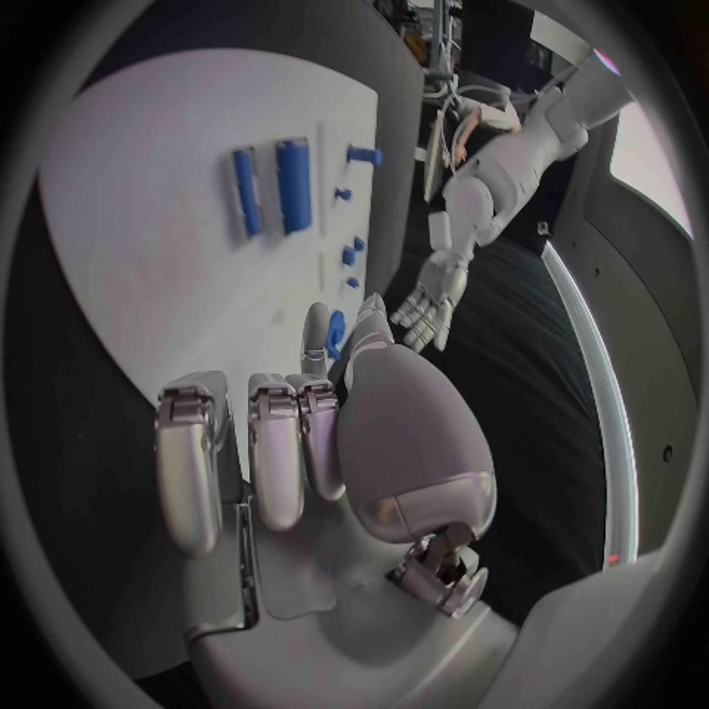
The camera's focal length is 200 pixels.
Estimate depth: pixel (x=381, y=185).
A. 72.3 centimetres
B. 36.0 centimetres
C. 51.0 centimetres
B
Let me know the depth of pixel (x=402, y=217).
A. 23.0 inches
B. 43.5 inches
A
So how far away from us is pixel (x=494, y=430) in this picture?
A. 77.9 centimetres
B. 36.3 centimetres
A
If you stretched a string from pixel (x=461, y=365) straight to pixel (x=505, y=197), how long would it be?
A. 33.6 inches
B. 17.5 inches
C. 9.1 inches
A
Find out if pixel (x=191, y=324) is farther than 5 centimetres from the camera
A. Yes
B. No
A
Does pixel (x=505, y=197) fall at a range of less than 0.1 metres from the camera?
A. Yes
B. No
B
